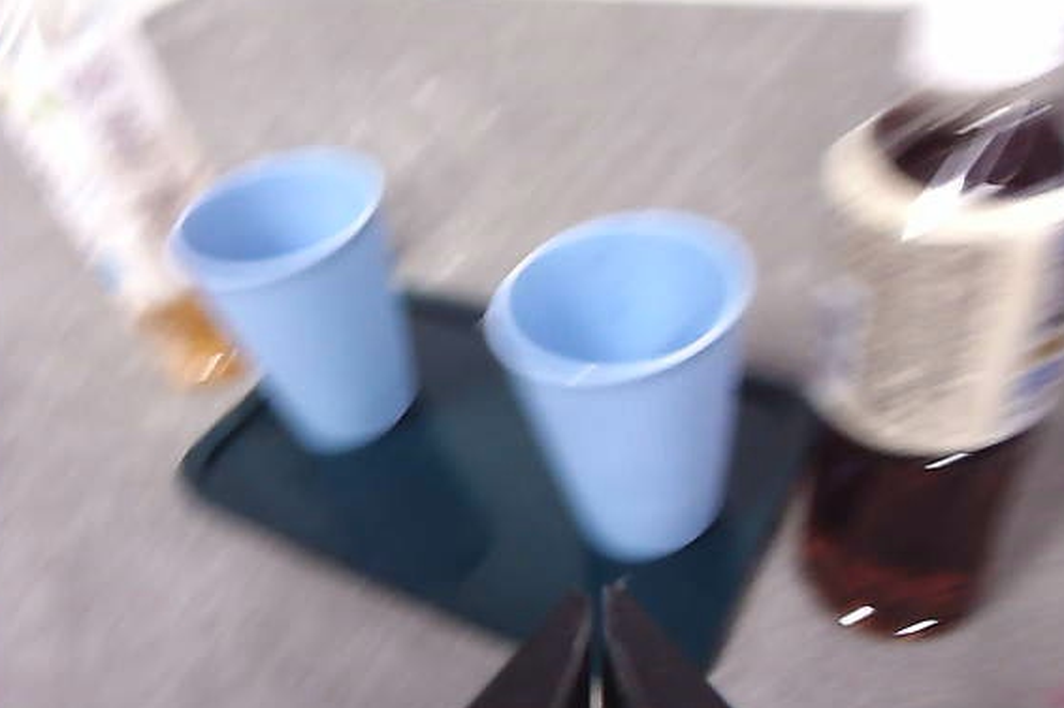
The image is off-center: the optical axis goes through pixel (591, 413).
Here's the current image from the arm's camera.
Taking the camera as the origin, where is the label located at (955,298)? Express it as x, y, z in inches along x right, y down, z forward.
(3.3, -1.0, 7.7)
how far is the dark bottle from the camera along each axis (x right, y down, z forward)? give three numbers in inches.
(3.3, -1.9, 7.2)
pos of the blue cup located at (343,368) relative to cam, x right, y down, z forward, in inches
(-4.1, -0.8, 14.2)
